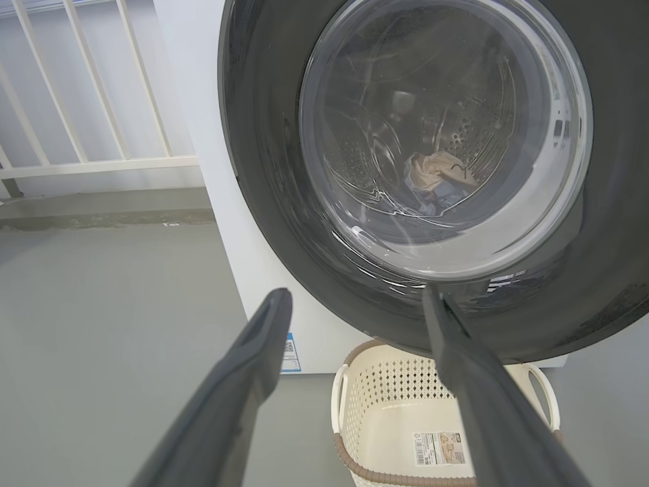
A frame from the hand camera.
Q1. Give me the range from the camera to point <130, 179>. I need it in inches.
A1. Around 52.7 inches

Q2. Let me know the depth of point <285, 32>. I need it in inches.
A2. Around 13.6 inches

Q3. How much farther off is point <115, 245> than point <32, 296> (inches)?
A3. Around 7.6 inches

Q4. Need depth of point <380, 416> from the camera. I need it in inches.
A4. Around 22.3 inches

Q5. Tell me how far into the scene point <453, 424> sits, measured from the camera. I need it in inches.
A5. Around 20.9 inches

